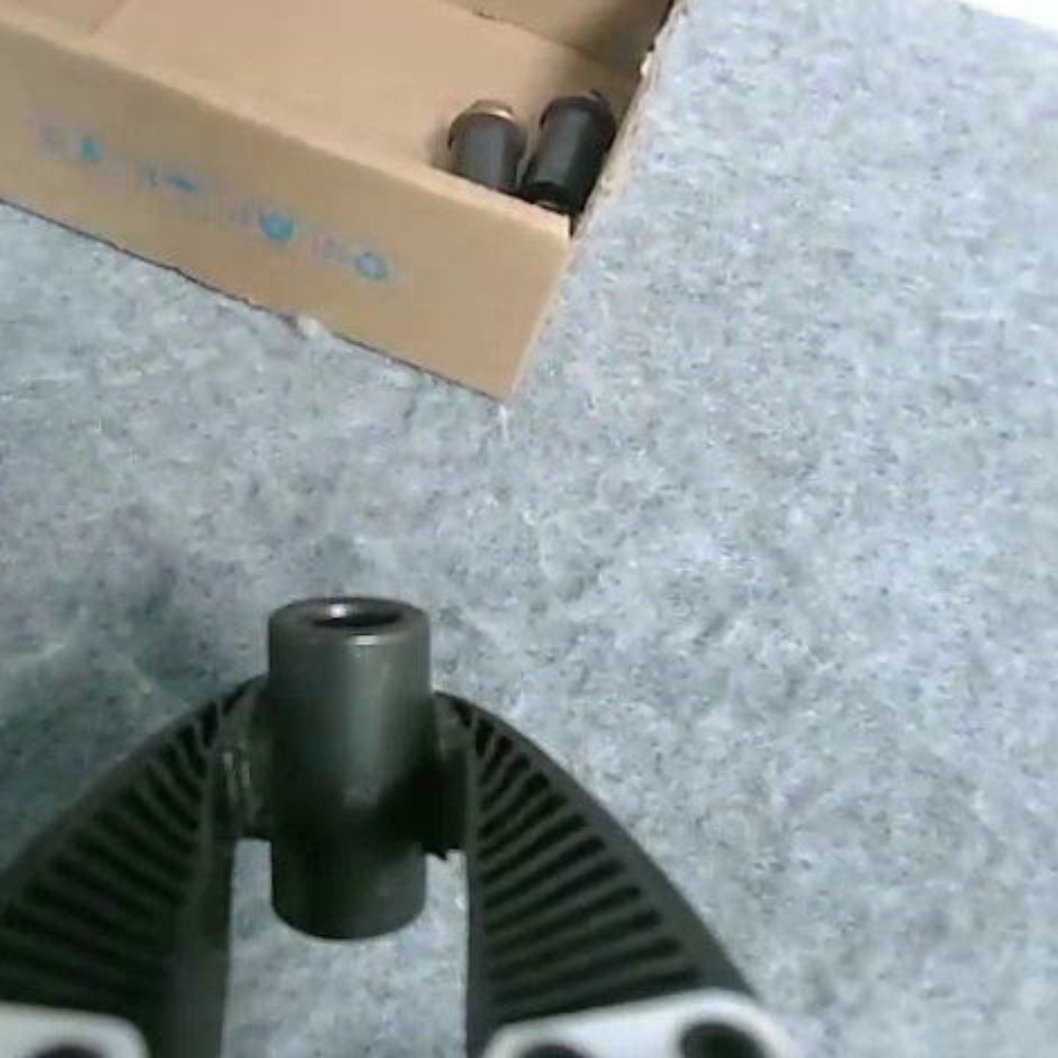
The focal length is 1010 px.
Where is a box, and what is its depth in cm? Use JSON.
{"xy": [245, 131], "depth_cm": 19.9}
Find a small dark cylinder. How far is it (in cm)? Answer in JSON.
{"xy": [349, 704], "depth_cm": 11.0}
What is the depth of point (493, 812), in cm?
10.3
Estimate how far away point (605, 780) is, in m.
0.188
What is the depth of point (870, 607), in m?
0.218
